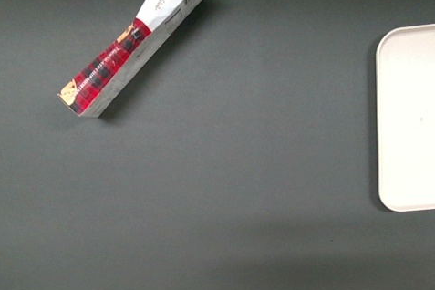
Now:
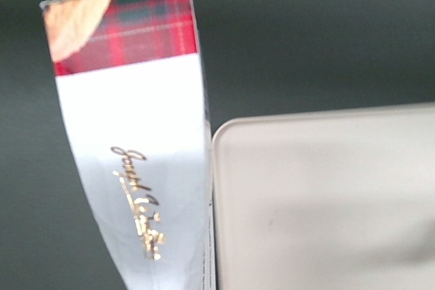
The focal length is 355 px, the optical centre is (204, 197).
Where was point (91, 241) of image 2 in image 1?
[272, 136]
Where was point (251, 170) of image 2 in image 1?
[408, 73]
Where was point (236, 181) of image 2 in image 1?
[395, 84]
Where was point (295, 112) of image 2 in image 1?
out of view
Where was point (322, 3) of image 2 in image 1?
out of view
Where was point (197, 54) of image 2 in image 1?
moved
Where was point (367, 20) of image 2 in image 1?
out of view
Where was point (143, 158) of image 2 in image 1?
out of view
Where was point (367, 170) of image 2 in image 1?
out of view
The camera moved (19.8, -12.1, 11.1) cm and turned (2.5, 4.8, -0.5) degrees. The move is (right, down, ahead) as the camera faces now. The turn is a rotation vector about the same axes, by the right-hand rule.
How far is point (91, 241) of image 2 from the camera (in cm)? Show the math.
Same point in image 1: (272, 136)
Lens distortion: small
Corrected for the turn = (272, 136) rotated by (-2.5, -4.8, 0.5) degrees = (242, 153)
Disparity in x = 242 − 91 = 151 px
Pixels from centre = 242 − 204 = 38 px
Depth = (focal length × move right − pixels from centre × move ahead) ÷ disparity = (355 × 19.8 − 38 × 11.1) ÷ 151 = (7029 − 421.8) ÷ 151 = 6607.2 ÷ 151 = 43.8 cm
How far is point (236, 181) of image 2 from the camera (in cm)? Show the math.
Same point in image 1: (395, 84)
Lens distortion: small
Corrected for the turn = (395, 84) rotated by (-2.5, -4.8, 0.5) degrees = (357, 106)
Disparity in x = 357 − 236 = 121 px
Pixels from centre = 357 − 204 = 153 px
Depth = (focal length × move right − pixels from centre × move ahead) ÷ disparity = (355 × 19.8 − 153 × 11.1) ÷ 121 = (7029 − 1698.3) ÷ 121 = 5330.7 ÷ 121 = 44.1 cm
